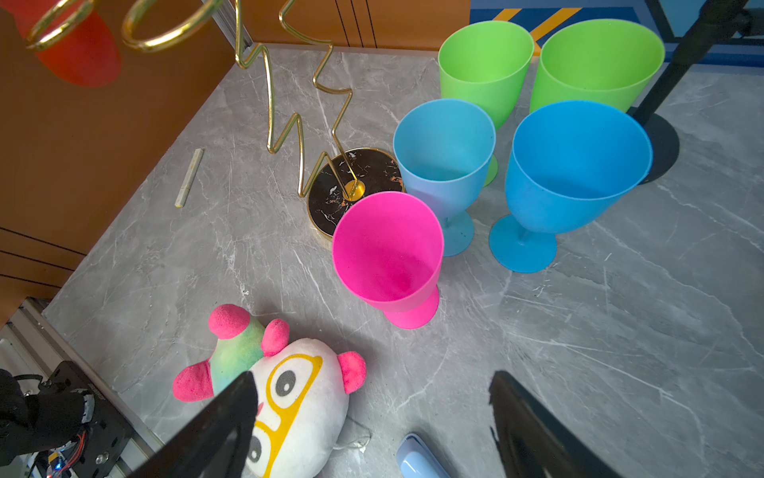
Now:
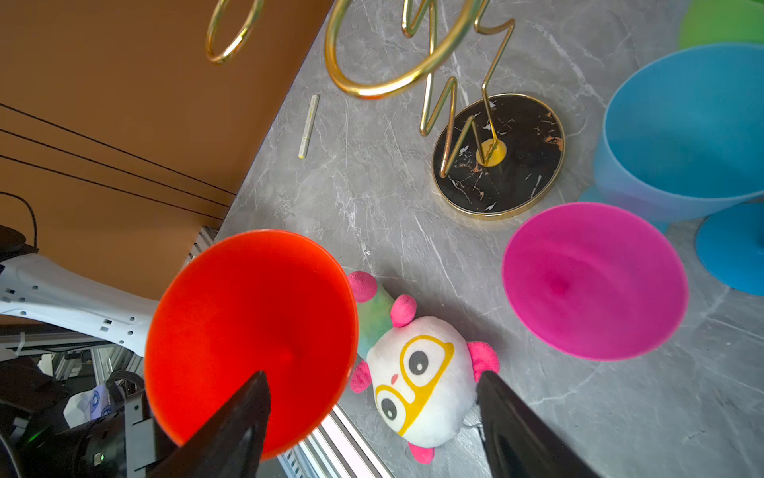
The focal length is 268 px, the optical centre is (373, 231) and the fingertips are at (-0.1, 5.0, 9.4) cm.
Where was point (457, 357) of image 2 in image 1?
[326, 369]
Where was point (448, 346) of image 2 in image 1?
[316, 360]
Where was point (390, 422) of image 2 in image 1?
[255, 466]
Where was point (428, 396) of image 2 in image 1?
[294, 415]
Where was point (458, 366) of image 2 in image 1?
[327, 378]
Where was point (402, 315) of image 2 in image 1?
[271, 338]
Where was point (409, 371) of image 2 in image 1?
[275, 395]
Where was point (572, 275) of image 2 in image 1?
[408, 269]
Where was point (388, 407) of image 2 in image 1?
[253, 447]
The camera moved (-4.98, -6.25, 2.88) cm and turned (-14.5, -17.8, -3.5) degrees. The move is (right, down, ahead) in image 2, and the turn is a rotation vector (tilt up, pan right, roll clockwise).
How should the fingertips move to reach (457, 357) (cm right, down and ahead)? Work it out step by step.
Same point in image 1: (326, 369)
Lens distortion: small
Corrected for the turn = (326, 369) rotated by (14.5, 17.8, 3.5) degrees = (405, 290)
Parallax in y = 290 - 357 = -67 px
Pixels from centre = 290 - 231 = 59 px
Depth = (focal length * move down - pixels from centre * move ahead) / parallax = (268 * (-6.25) - 59 * 2.88) / (-67) = (-1675 - 169.92) / (-67) = -1844.92 / (-67) = 27.5 cm
Right of the camera: about 8.7 cm
Down from the camera: about 12.2 cm
Offset = (right, down, depth) - fingertips = (8.7, 12.2, 27.5) - (-0.1, 5.0, 9.4) = (8.8, 7.2, 18.1) cm
Would closing now pinch that exact spot? no
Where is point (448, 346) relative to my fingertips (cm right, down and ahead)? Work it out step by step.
Same point in image 1: (316, 360)
Lens distortion: small
Corrected for the turn = (316, 360) rotated by (14.5, 17.8, 3.5) degrees = (397, 281)
Parallax in y = 281 - 346 = -65 px
Pixels from centre = 281 - 231 = 50 px
Depth = (focal length * move down - pixels from centre * move ahead) / parallax = (268 * (-6.25) - 50 * 2.88) / (-65) = (-1675 - 144) / (-65) = -1819 / (-65) = 28.0 cm
Right of the camera: about 7.9 cm
Down from the camera: about 11.3 cm
Offset = (right, down, depth) - fingertips = (7.9, 11.3, 28.0) - (-0.1, 5.0, 9.4) = (8.0, 6.3, 18.6) cm
Would closing now pinch that exact spot? no
